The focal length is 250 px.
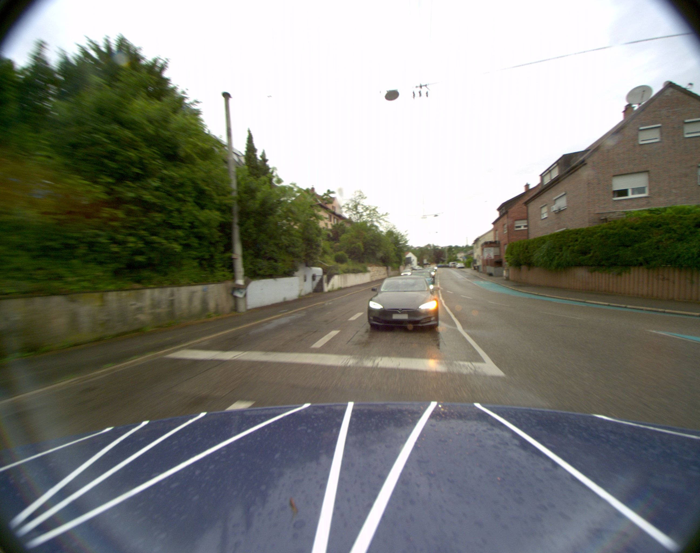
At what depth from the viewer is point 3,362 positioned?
4.76 m

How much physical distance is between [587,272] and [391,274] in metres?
32.5

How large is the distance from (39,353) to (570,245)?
2364 centimetres

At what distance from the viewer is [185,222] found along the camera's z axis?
27.5ft

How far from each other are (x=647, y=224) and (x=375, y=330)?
15477 millimetres

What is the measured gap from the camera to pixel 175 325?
8169 mm

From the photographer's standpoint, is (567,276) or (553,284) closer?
(567,276)

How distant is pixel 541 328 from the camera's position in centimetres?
728

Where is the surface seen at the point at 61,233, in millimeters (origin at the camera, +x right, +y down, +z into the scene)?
(-7165, -1137, 6067)

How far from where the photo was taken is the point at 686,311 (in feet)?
32.8

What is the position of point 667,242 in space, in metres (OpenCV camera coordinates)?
(14.91, -1.75, 11.60)

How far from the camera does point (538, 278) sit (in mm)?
19719

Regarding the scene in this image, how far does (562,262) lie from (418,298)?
1517 cm

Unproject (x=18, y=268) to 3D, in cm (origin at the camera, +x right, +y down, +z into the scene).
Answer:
(-711, -23, 525)

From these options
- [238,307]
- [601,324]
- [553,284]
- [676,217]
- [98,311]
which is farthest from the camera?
[553,284]

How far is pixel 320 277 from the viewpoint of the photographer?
2208 centimetres

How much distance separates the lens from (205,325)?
8.78 meters

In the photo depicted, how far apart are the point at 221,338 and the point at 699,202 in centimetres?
2753

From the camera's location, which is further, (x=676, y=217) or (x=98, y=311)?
(x=676, y=217)

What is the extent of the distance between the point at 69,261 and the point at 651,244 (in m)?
22.7

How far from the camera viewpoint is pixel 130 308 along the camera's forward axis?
6.92 meters

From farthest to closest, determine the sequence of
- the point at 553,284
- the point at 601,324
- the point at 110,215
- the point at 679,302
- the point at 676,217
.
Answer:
the point at 553,284, the point at 676,217, the point at 679,302, the point at 601,324, the point at 110,215

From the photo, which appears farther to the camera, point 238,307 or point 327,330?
point 238,307
